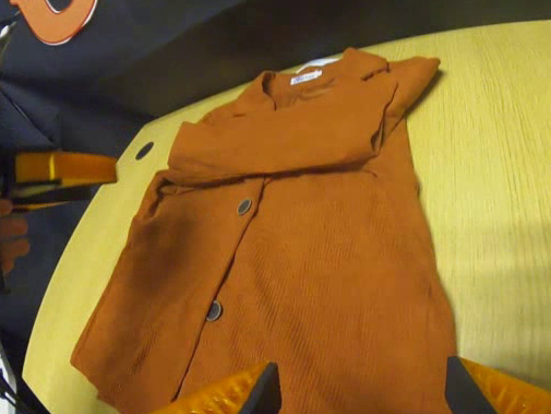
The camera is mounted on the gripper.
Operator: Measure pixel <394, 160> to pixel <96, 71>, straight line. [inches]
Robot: Approximately 27.8 in.
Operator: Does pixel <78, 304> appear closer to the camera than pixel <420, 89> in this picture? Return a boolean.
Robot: false
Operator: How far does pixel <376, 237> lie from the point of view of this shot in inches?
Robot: It's about 10.6 in away.
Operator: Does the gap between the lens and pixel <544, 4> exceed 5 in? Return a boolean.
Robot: true
